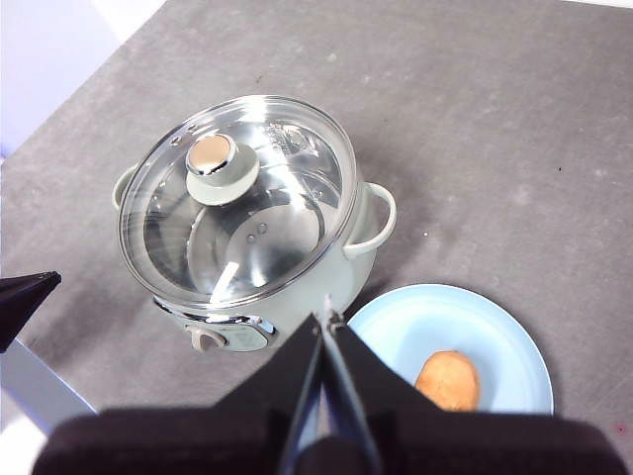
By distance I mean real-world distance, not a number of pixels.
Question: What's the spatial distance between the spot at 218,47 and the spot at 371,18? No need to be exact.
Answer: 27 centimeters

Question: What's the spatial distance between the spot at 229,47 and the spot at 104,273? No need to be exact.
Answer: 44 centimeters

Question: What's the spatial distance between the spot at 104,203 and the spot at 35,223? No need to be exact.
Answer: 11 centimeters

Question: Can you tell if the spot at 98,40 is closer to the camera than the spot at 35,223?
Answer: No

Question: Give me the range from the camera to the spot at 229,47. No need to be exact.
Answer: 78 centimeters

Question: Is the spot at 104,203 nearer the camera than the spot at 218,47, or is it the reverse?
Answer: The spot at 104,203

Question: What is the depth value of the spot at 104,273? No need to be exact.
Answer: 59 centimeters

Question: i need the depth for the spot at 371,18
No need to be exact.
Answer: 73 centimeters

